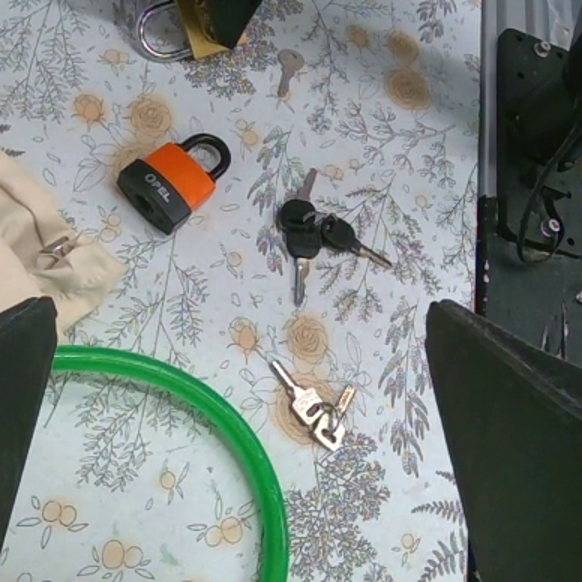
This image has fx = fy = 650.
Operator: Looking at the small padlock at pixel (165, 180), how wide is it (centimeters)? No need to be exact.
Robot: ~4 cm
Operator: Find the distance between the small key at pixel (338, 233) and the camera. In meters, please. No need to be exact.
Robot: ~0.42 m
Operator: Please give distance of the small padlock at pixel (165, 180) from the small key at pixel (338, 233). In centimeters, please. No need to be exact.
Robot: ~12 cm
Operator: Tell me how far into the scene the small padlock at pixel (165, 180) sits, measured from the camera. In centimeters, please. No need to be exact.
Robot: ~38 cm
